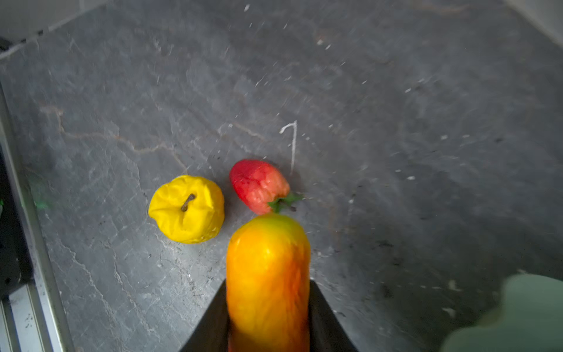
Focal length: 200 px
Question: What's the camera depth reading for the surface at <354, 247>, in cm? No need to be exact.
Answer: The depth is 22 centimeters.

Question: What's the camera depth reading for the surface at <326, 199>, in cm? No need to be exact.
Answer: The depth is 23 centimeters.

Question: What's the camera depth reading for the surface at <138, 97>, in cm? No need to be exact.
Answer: The depth is 28 centimeters.

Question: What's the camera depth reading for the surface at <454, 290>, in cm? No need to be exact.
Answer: The depth is 21 centimeters.

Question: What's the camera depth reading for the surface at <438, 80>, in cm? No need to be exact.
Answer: The depth is 26 centimeters.

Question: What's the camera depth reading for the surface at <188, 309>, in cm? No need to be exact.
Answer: The depth is 22 centimeters.

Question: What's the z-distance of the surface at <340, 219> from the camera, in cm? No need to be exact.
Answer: About 23 centimeters.

